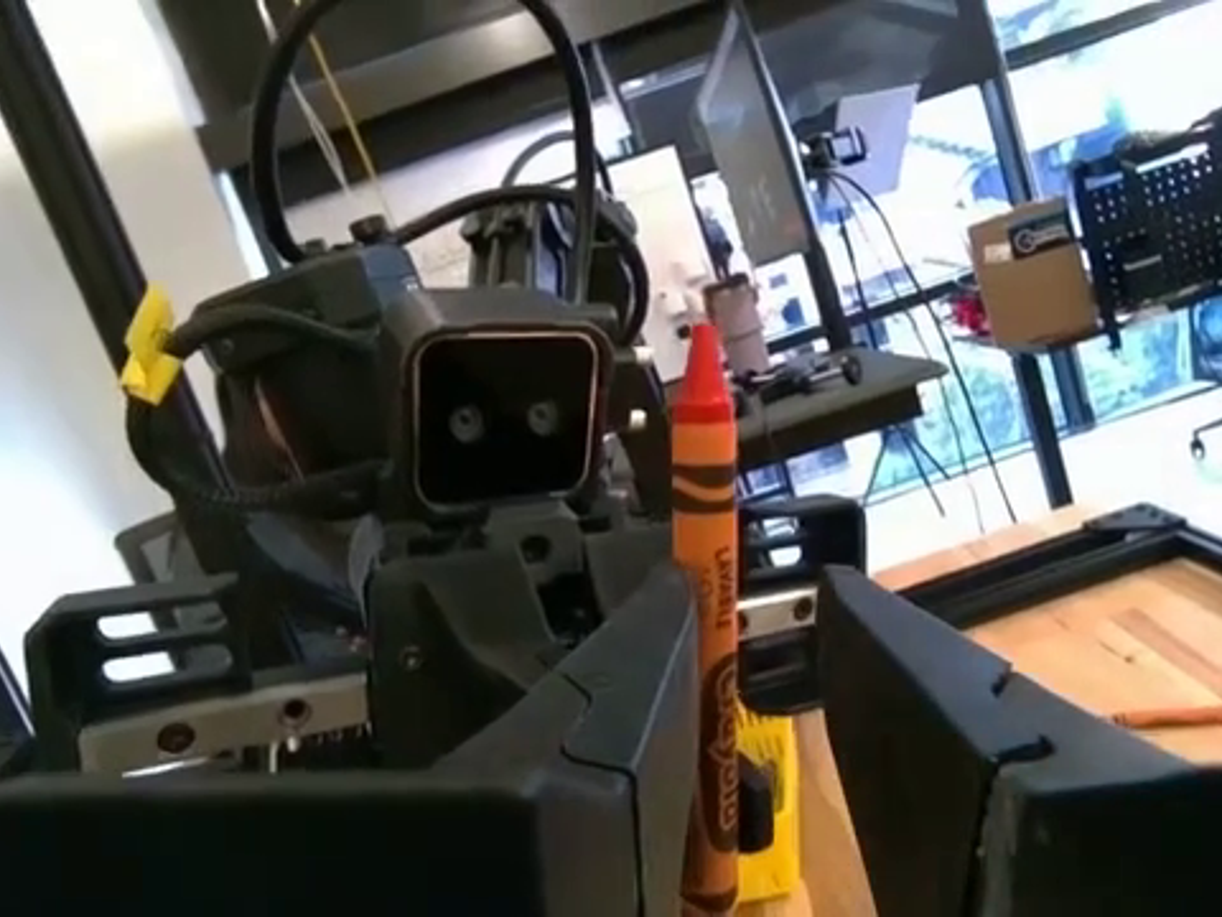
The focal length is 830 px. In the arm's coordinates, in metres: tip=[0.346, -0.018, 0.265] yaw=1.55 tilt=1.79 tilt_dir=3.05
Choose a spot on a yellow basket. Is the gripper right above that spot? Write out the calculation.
Yellow basket: at (765, 877)
Where the gripper would land: (767, 598)
Offset right in the picture: about -0.043 m
Offset up in the picture: about 0.306 m (measured parallel to the ground, though from here the point appears below the landing spot)
Picture right, in the arm's axes = (cos(yaw), sin(yaw)) = (cos(1.55), sin(1.55)) = (0.021, 1.000)
Picture up, in the arm's axes = (-sin(yaw), cos(yaw)) = (-1.000, 0.021)
Move = offset right * picture right + offset up * picture up = -0.043 * (0.021, 1.000) + 0.306 * (-1.000, 0.021) = (-0.307, -0.037) m
Target = tip + move = (0.346, -0.018) + (-0.307, -0.037) = (0.039, -0.055) m
Length of the move = sqrt((-0.307)^2 + (-0.037)^2) = 0.309 m
Lined up (within 0.02 m)? 0.309 >= 0.02, so no
